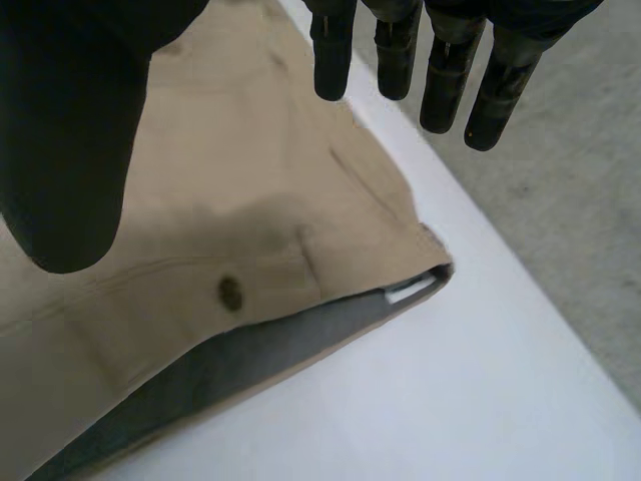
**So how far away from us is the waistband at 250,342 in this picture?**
about 22.7cm

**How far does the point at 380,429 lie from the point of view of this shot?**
about 24.8cm

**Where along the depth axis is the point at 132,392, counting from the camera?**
about 17.3cm

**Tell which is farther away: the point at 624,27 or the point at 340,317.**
the point at 624,27

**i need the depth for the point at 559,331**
about 58.3cm

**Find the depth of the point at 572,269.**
about 61.9cm

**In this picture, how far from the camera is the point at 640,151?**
about 54.7cm

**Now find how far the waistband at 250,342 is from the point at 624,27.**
about 65.4cm

